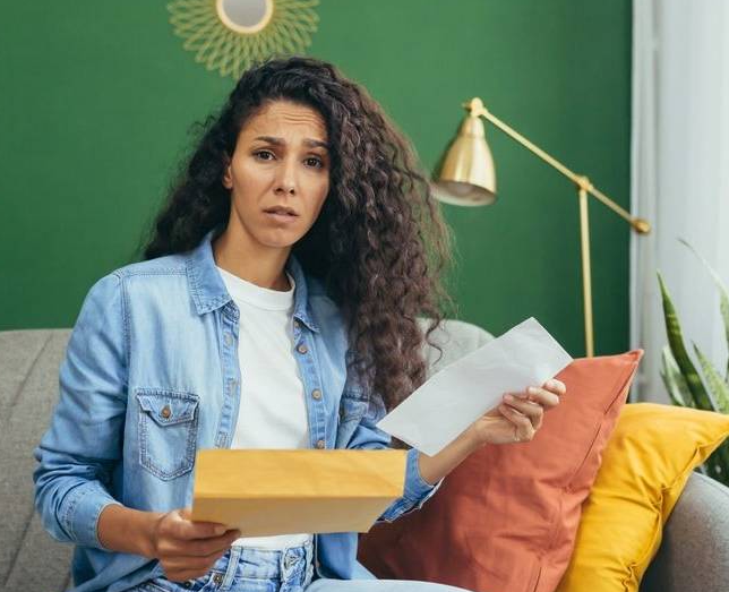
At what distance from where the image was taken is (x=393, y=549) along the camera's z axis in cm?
198

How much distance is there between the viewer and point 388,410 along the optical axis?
1854 mm

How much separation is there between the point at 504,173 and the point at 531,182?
0.08 meters

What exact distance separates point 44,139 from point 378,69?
90 cm

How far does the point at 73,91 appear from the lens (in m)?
3.04

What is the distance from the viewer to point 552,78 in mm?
3172

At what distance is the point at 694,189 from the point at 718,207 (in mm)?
88

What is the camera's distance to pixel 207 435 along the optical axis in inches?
63.9

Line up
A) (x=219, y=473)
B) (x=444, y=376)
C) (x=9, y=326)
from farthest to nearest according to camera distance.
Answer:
1. (x=9, y=326)
2. (x=444, y=376)
3. (x=219, y=473)

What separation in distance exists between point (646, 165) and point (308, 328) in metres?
1.55

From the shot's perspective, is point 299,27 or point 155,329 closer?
point 155,329

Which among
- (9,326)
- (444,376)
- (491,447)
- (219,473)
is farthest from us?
(9,326)

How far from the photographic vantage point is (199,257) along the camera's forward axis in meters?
1.75

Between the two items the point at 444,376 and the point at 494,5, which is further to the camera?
the point at 494,5

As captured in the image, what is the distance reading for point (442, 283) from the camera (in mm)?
2053

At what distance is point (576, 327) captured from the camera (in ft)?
10.5

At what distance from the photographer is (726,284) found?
272 centimetres

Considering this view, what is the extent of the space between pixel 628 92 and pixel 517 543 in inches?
67.6

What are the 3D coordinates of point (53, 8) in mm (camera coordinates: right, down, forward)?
(-806, -746, 3027)

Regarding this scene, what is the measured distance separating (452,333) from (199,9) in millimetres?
1242

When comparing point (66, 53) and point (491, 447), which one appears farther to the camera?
point (66, 53)

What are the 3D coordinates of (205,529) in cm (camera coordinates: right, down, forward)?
(-17, 25, 127)

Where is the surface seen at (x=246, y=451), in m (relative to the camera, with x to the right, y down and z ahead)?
(-0.12, 0.15, 1.16)
